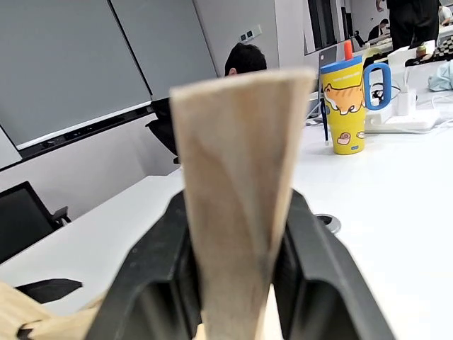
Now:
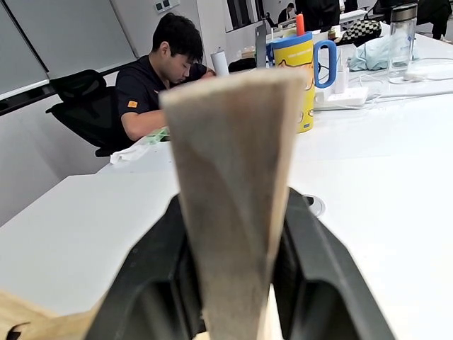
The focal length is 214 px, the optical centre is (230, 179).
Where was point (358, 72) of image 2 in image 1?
[438, 93]
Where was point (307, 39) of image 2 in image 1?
[355, 63]
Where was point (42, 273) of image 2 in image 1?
[114, 241]
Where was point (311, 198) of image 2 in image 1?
[329, 218]
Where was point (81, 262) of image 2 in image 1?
[139, 239]
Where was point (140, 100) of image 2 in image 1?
hidden
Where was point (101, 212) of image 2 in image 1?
[162, 205]
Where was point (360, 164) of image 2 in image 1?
[399, 191]
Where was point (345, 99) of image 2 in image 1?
[407, 122]
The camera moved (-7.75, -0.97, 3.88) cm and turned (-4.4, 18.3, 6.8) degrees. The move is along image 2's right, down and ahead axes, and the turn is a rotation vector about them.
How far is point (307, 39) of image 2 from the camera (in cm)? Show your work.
Match in image 1: (355, 63)
Lens distortion: small
Corrected for the turn = (355, 63) rotated by (4.4, -18.3, -6.8) degrees = (265, 46)
Disparity in x = 265 − 307 = -42 px
Pixels from centre = 265 − 230 = 35 px
Depth = (focal length × move right − pixels from centre × move ahead) ÷ disparity = (214 × (-7.75) − 35 × 3.88) ÷ (-42) = (-1658.5 − 135.8) ÷ (-42) = -1794.3 ÷ (-42) = 42.7 cm
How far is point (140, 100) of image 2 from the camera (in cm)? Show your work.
Match in image 1: hidden, so can't triangulate
Depth ≈ 91.9 cm
